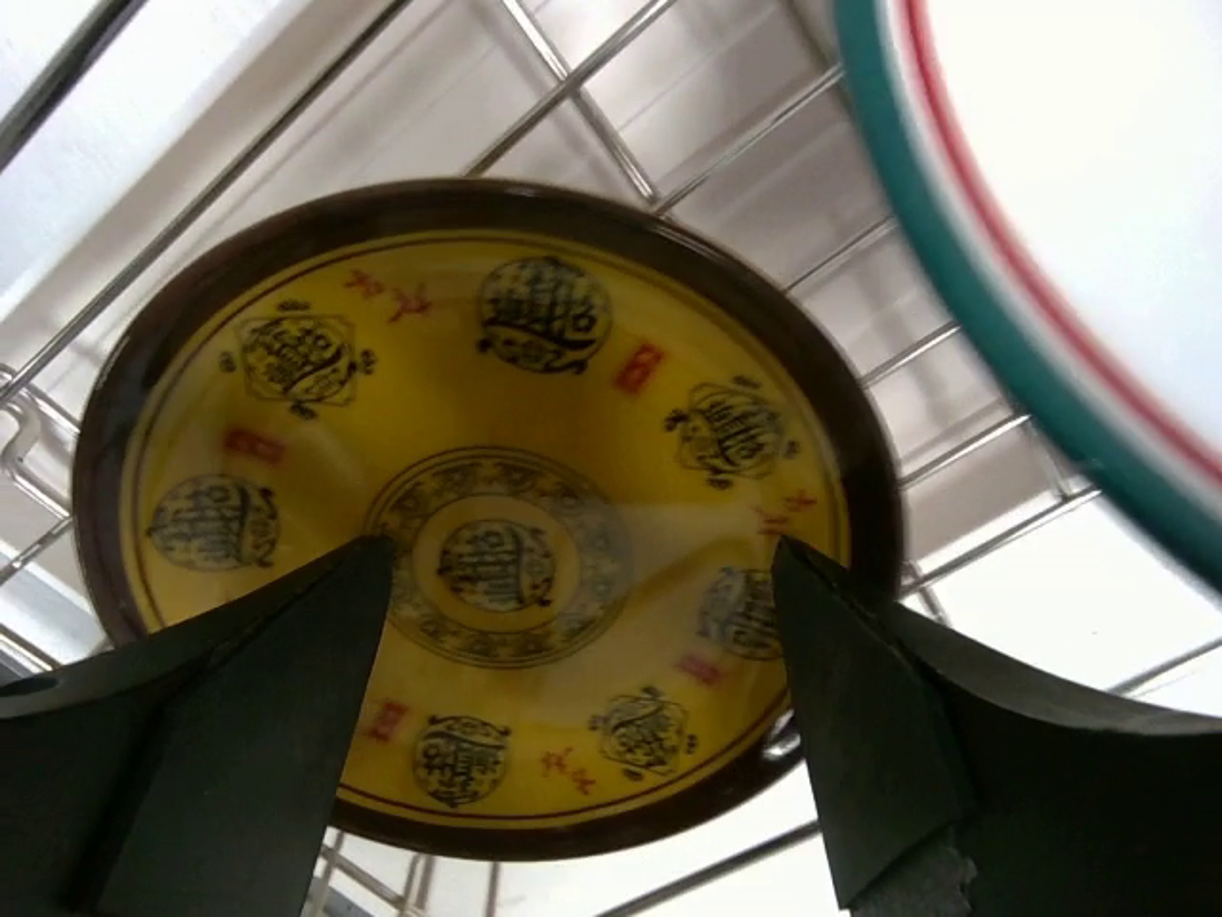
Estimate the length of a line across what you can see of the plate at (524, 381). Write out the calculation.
Actual span ~ 14.7 cm
Opposite edges: (204, 258), (795, 758)
Span in the image = sqrt((795 - 204)**2 + (758 - 258)**2) = 774 px
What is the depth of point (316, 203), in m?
0.113
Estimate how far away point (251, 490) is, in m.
0.134
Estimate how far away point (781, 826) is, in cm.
30.0
